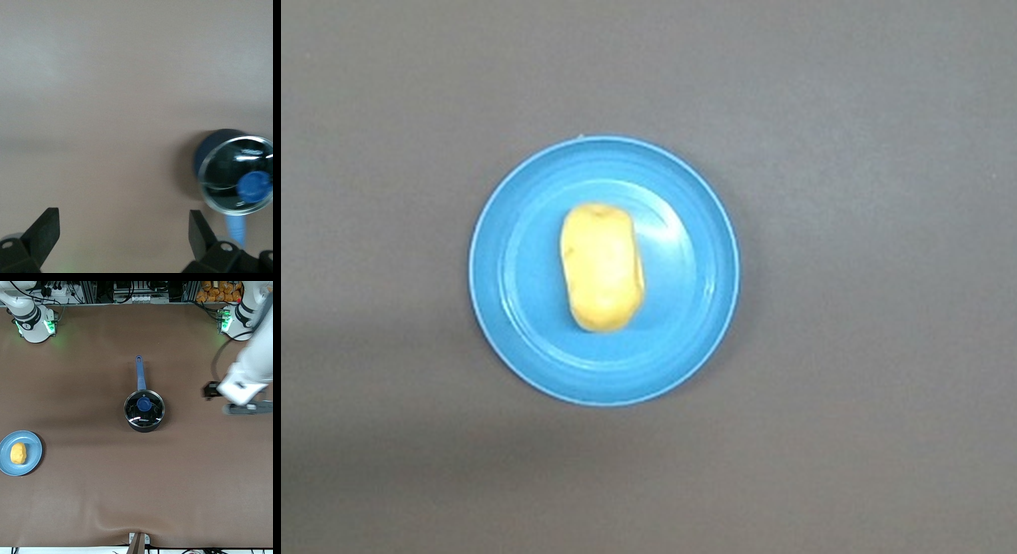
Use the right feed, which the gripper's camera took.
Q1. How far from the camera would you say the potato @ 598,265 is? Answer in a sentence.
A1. The distance between the camera and the potato @ 598,265 comes out to 540 millimeters.

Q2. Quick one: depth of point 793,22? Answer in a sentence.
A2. The photo places point 793,22 at a depth of 580 millimeters.

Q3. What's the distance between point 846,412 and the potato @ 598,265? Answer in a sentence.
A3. Measured in 3D, the distance from point 846,412 to the potato @ 598,265 is 227 millimeters.

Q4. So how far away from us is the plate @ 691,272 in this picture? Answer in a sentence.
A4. Looking through the camera, the plate @ 691,272 is about 583 millimeters away.

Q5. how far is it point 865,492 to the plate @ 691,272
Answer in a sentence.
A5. Between point 865,492 and the plate @ 691,272, the distance is 223 millimeters.

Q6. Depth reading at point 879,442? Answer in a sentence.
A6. The z-distance from the camera to point 879,442 is 596 millimeters.

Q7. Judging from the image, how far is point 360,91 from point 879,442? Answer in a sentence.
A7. In the real scene, point 360,91 and point 879,442 are separated by 475 millimeters, point to point.

